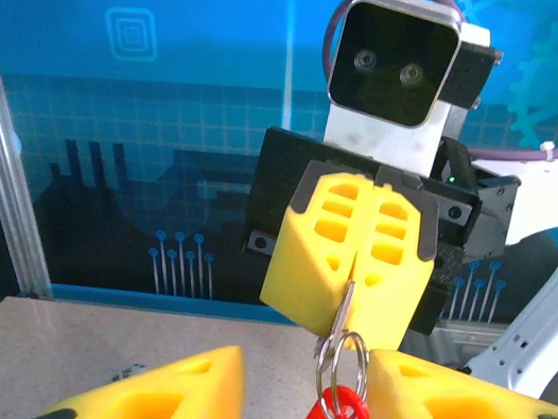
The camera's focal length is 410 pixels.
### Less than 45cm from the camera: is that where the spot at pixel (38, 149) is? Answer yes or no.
no

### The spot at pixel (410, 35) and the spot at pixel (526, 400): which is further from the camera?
The spot at pixel (410, 35) is farther.

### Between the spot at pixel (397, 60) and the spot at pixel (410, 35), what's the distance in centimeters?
About 1.0cm, straight-line.

